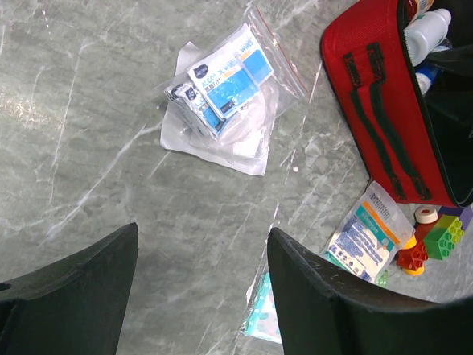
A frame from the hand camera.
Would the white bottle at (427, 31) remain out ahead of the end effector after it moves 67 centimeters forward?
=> No
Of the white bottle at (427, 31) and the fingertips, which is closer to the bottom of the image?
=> The fingertips are nearer the bottom of the image than the white bottle at (427, 31).
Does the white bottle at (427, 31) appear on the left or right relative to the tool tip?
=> Going by the photo, right.
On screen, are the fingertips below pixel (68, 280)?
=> No.
